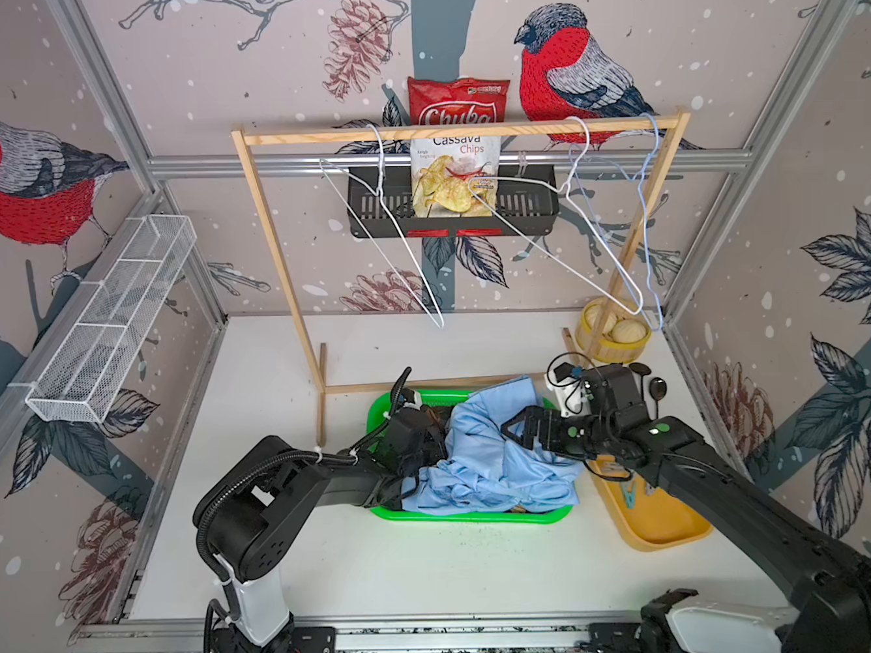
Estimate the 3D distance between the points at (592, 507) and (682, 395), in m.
0.37
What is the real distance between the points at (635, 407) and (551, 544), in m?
0.36
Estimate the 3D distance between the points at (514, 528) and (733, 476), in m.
0.43
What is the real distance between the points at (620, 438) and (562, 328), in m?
0.59
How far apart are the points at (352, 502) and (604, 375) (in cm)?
38.1
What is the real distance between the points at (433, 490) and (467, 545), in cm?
12.9
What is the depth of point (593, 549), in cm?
85.7
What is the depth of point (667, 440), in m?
0.59
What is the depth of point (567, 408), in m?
0.73
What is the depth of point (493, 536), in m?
0.88
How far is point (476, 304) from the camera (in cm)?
127.2
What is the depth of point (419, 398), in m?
0.91
